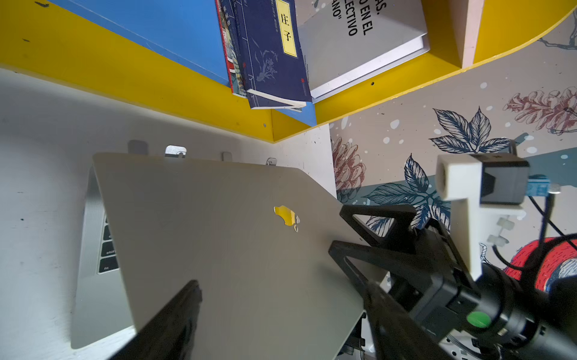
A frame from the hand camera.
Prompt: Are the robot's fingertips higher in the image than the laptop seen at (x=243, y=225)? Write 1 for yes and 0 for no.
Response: 0

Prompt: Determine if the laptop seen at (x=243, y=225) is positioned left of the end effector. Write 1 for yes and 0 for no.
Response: 1

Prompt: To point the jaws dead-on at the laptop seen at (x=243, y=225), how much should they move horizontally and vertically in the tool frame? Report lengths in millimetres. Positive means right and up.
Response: -37, -31

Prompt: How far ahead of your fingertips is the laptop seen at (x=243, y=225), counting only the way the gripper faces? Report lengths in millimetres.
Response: 80

